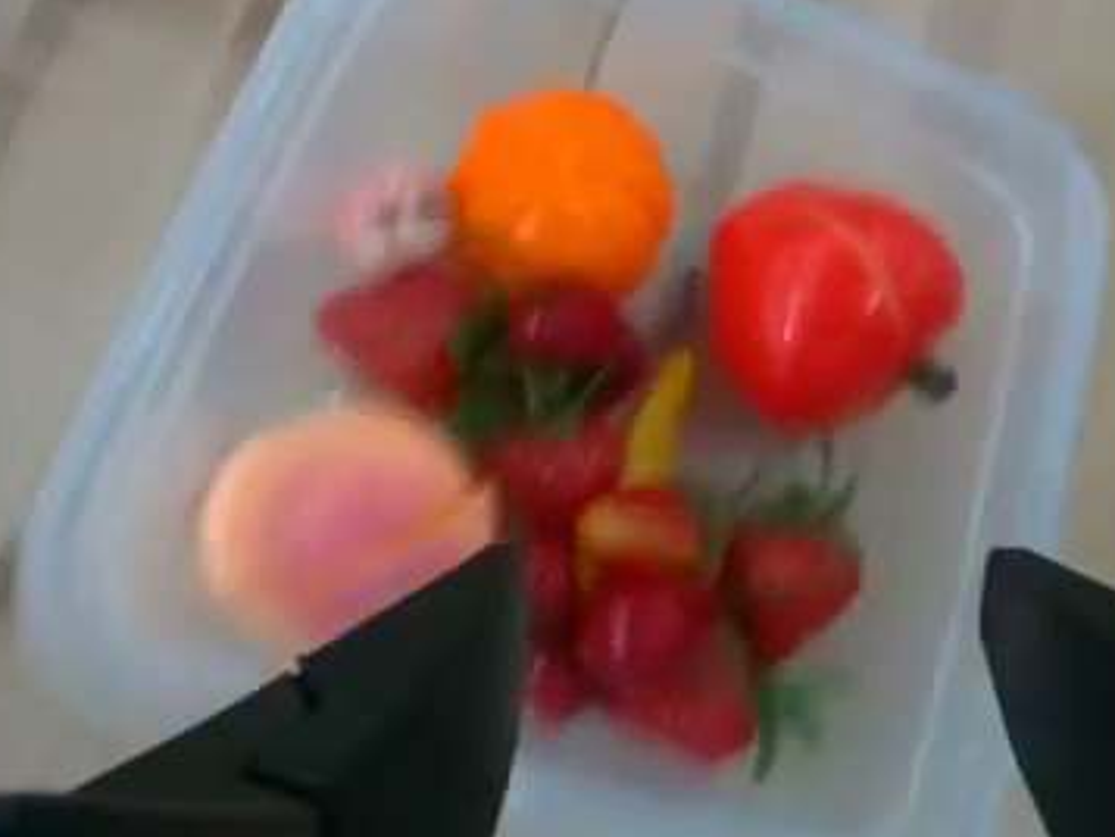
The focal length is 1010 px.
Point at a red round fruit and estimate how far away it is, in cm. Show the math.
Pixel: (832, 301)
Opposite edges: (707, 306), (960, 306)
Apparent span = 960 − 707 = 253 px
True span ≈ 5.6 cm
Depth = focal length × true span / apparent span = 1010 × 5.6 / 253 = 22.4 cm
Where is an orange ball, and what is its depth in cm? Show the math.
Pixel: (560, 185)
Opposite edges: (448, 193), (673, 193)
Apparent span = 673 − 448 = 225 px
True span ≈ 5.0 cm
Depth = focal length × true span / apparent span = 1010 × 5.0 / 225 = 22.4 cm
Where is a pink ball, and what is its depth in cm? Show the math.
Pixel: (335, 520)
Opposite edges: (208, 588), (449, 444)
Apparent span = √((449 − 208)² + (588 − 444)²) = 281 px
True span ≈ 5.1 cm
Depth = focal length × true span / apparent span = 1010 × 5.1 / 281 = 18.3 cm
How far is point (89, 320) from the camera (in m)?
0.222
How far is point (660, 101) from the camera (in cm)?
27.3
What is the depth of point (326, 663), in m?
0.075
